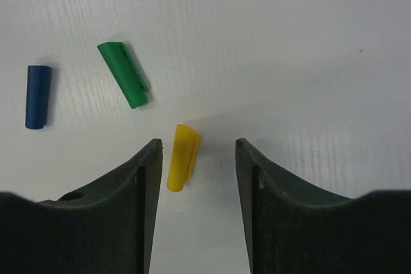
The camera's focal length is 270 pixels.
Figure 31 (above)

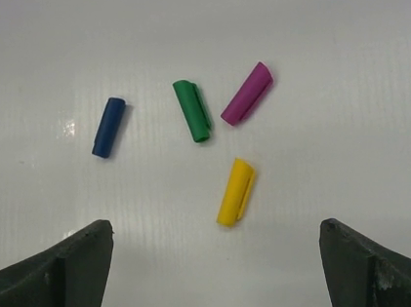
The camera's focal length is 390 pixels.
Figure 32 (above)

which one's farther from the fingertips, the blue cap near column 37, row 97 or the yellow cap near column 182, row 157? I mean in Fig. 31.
The blue cap.

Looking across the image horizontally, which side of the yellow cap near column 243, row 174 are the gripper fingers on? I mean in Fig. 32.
Left.

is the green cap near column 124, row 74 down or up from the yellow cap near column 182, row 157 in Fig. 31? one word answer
Up.

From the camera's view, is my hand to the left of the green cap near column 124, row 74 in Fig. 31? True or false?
False.

